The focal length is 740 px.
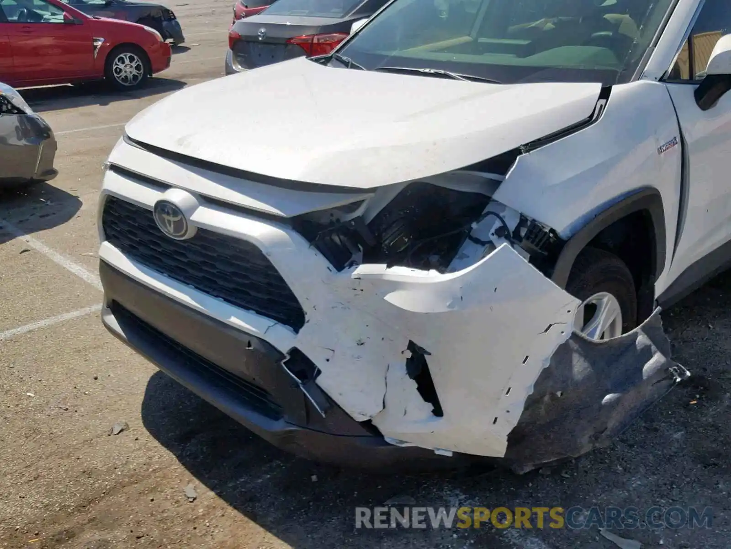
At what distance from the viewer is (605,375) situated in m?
2.60

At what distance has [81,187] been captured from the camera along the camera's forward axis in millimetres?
6859

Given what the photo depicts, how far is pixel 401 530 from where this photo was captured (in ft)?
8.87

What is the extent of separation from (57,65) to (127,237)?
8949 mm

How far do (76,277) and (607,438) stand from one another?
363cm

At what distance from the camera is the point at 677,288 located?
3.34 meters

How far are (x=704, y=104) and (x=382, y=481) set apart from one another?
2.03 metres

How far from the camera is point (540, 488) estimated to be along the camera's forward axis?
9.43ft

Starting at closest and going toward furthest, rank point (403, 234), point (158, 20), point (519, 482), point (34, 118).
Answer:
point (403, 234) → point (519, 482) → point (34, 118) → point (158, 20)

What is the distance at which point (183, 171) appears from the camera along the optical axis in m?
2.64

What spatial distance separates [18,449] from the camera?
10.6 feet

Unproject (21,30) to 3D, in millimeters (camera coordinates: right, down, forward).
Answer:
(-4786, -3382, 10258)

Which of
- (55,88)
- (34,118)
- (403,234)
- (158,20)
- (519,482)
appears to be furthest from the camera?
(158,20)

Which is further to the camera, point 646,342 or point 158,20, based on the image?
point 158,20

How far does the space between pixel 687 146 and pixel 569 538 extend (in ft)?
5.23

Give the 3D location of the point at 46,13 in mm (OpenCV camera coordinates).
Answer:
(-4572, -3740, 10586)

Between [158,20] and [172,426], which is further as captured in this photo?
[158,20]

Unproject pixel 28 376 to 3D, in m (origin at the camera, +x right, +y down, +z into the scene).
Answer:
(-1.72, 0.52, 3.76)

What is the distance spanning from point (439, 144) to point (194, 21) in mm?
20740

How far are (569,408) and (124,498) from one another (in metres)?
1.74

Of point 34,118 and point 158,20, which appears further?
point 158,20

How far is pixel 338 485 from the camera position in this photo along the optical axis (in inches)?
116

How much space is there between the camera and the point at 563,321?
91.7 inches
